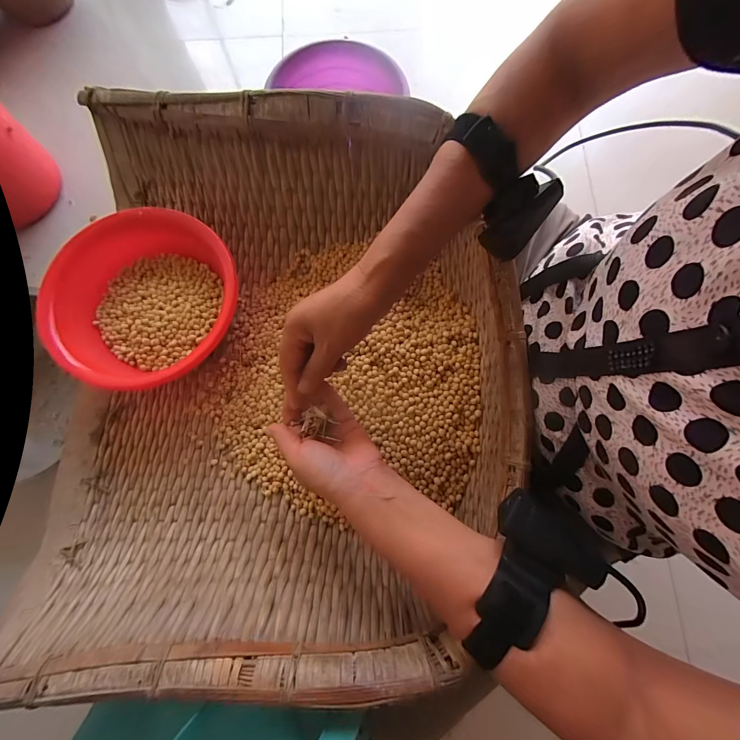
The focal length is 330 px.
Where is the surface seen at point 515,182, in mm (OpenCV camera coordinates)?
(113, -145, 258)

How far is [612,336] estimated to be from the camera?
0.220 meters

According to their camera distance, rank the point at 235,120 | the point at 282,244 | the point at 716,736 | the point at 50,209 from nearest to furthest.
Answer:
the point at 716,736 → the point at 235,120 → the point at 282,244 → the point at 50,209

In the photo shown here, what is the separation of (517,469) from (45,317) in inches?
21.14

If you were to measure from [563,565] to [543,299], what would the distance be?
0.233 metres

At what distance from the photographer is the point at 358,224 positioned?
17.82 inches

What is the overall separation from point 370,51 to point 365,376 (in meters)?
0.672

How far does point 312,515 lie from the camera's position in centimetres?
39.3

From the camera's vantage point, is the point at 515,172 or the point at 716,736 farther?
the point at 515,172

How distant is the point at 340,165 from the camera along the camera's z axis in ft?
1.320

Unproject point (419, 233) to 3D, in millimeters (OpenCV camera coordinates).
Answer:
(37, -103, 253)

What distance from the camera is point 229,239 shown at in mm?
475

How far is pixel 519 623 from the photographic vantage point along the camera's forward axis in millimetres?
213

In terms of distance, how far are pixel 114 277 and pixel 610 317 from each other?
22.08 inches

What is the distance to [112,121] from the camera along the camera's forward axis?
434 mm

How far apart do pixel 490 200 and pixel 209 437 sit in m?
0.411

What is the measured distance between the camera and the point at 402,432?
386 mm

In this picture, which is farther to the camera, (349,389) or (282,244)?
(282,244)

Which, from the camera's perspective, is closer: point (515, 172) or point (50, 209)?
point (515, 172)

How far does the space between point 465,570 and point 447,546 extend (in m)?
0.019

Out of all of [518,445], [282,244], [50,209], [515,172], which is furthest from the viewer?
[50,209]

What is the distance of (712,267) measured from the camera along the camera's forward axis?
6.42 inches

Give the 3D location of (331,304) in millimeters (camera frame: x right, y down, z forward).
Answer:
(-30, -52, 264)
